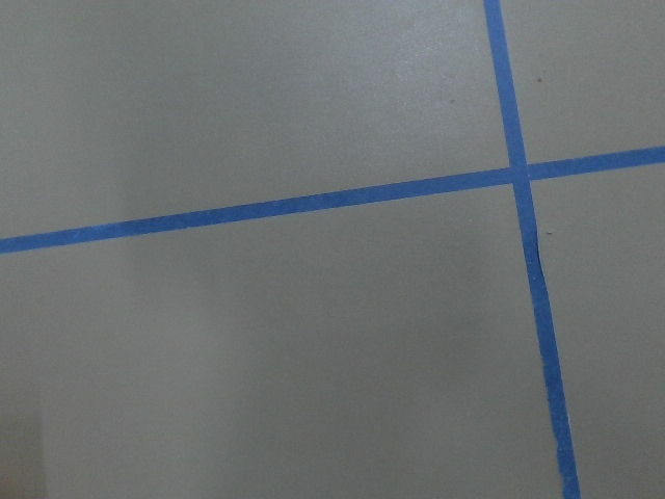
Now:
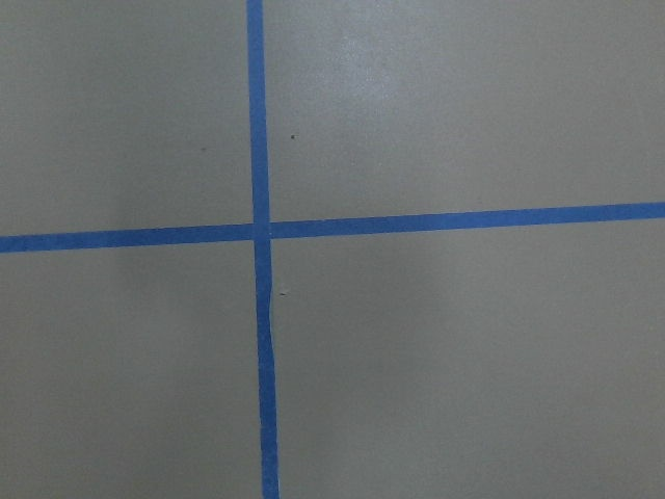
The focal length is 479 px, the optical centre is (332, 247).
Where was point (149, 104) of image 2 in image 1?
[394, 65]
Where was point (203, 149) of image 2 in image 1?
[451, 101]
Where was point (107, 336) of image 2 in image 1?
[381, 287]
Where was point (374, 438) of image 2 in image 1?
[662, 369]
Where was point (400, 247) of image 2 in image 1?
[664, 177]
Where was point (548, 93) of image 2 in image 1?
out of view
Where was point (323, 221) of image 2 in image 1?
[581, 159]
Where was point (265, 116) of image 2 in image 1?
[509, 63]
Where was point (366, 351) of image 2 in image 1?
[642, 283]
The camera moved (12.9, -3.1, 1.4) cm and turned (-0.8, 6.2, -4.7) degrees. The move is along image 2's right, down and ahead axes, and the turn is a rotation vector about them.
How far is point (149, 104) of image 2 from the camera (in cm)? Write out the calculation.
In image 1: (394, 65)
Lens distortion: small
With the camera's turn undone = (394, 65) rotated by (0.8, -6.2, 4.7) degrees = (357, 63)
Parallax in x = 357 - 149 = 208 px
Pixels from centre = 357 - 332 = 25 px
Depth = (focal length · move right - pixels from centre · move ahead) / parallax = (479 · 12.9 - 25 · 1.4) / 208 = (6179.1 - 35) / 208 = 6144.1 / 208 = 29.5 cm
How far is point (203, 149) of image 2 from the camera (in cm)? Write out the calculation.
In image 1: (451, 101)
Lens distortion: small
With the camera's turn undone = (451, 101) rotated by (0.8, -6.2, 4.7) degrees = (409, 105)
Parallax in x = 409 - 203 = 206 px
Pixels from centre = 409 - 332 = 77 px
Depth = (focal length · move right - pixels from centre · move ahead) / parallax = (479 · 12.9 - 77 · 1.4) / 206 = (6179.1 - 107.8) / 206 = 6071.3 / 206 = 29.5 cm
